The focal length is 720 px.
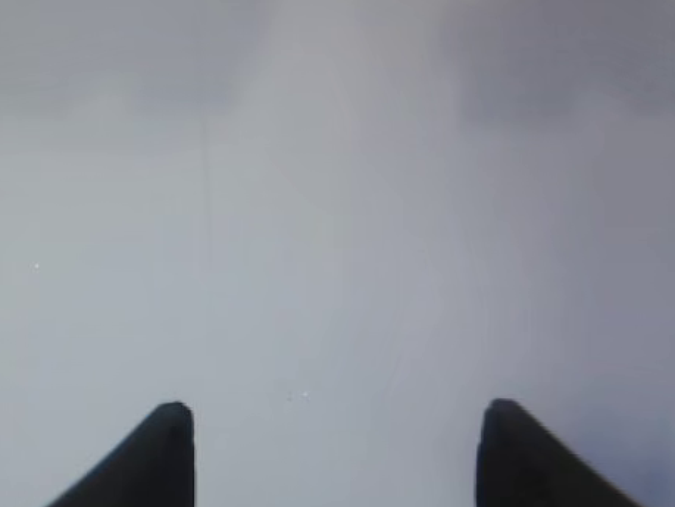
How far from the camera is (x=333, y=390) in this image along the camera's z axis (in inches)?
11.13

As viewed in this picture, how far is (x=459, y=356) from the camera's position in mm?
285

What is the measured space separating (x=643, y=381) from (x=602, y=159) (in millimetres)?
94

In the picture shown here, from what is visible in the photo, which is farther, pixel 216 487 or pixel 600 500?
pixel 216 487

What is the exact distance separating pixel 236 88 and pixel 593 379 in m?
0.18

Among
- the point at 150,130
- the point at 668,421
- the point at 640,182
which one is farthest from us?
the point at 668,421

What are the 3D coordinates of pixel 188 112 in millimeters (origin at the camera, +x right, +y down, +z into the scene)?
(-51, -48, 248)

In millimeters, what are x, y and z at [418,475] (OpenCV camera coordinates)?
(33, 91, 297)

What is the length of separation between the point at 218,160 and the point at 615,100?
143 mm

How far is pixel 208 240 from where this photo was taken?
0.856ft

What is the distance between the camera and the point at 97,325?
26.5 cm

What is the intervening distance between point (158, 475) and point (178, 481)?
0.01 m

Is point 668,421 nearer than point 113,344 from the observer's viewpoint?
No

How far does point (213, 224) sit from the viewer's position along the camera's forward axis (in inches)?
10.22

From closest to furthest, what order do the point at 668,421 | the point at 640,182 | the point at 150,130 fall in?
the point at 150,130 → the point at 640,182 → the point at 668,421

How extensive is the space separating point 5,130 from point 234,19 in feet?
0.28

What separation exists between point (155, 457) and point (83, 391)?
0.19 m

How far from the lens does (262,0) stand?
0.24 meters

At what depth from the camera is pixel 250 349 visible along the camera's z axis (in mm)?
274

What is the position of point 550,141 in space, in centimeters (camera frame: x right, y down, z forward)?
(7.7, -4.0, 26.5)

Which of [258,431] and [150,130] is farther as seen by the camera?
[258,431]

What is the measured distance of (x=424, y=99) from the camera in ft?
0.84

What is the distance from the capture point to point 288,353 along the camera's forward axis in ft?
0.91
